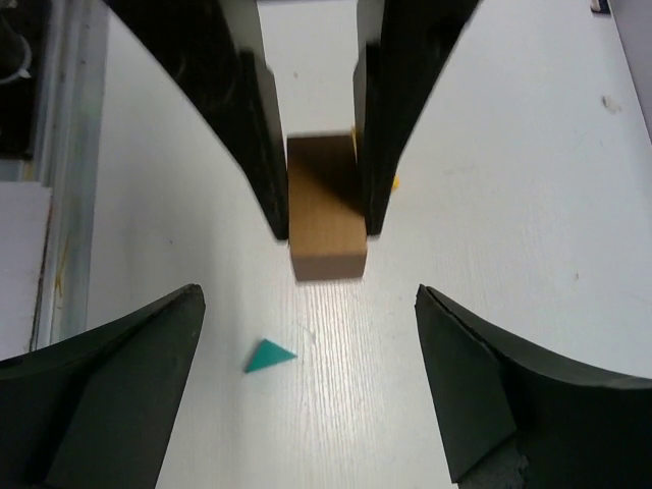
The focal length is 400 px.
Prompt: If the rule is 'grab the plain tan wooden block at pixel column 327, row 218 unless it is farther from the camera than the teal triangle', should the plain tan wooden block at pixel column 327, row 218 be grabbed?
Response: yes

Prompt: With a dark bar growing down from the image's top, would the teal triangle stay uncovered longer than the plain tan wooden block at pixel column 327, row 218?
Response: yes

